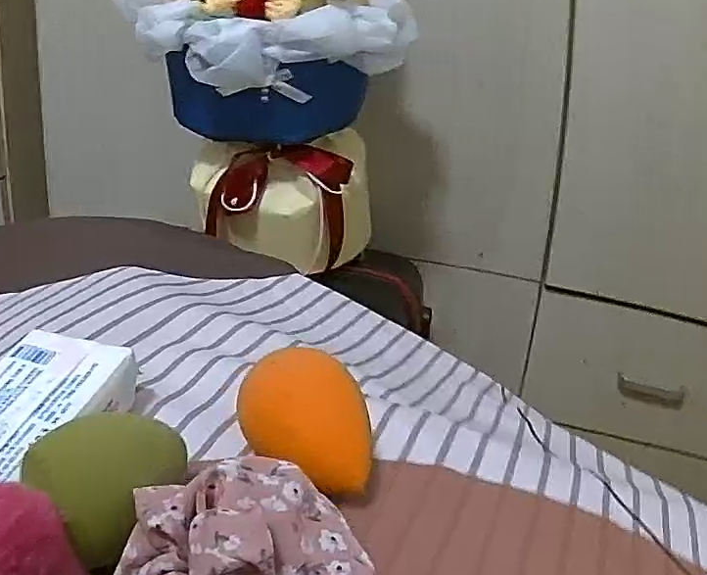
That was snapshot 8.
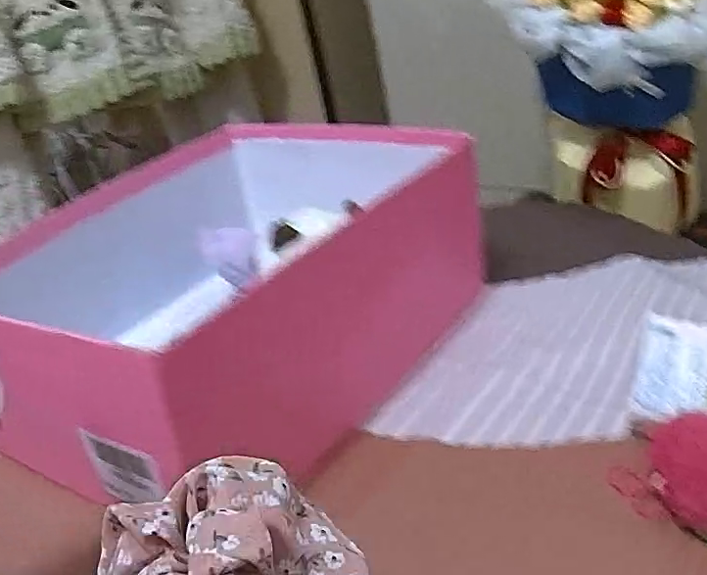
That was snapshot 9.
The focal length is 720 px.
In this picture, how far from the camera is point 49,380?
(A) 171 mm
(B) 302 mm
B
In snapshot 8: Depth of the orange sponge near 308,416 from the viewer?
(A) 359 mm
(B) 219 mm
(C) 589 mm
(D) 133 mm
B
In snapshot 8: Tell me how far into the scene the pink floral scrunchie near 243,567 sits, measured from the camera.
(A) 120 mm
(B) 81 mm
A
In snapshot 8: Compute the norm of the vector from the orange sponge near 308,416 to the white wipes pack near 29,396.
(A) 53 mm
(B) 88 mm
B
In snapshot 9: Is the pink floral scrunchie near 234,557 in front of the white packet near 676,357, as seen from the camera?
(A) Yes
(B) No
A
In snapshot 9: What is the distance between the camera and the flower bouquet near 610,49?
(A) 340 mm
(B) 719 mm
B
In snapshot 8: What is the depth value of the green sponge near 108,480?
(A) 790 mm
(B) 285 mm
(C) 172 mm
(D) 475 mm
C
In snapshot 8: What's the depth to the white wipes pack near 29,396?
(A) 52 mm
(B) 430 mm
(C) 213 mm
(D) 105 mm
C
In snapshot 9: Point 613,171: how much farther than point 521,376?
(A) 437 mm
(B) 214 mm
A
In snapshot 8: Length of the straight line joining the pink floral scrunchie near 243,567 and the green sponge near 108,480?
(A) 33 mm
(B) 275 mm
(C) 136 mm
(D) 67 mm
D
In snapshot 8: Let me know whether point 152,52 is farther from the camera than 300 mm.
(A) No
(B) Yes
B
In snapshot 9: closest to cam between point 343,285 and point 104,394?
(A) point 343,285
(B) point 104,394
B
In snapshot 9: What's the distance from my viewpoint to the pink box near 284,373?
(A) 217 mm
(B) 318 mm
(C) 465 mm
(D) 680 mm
B
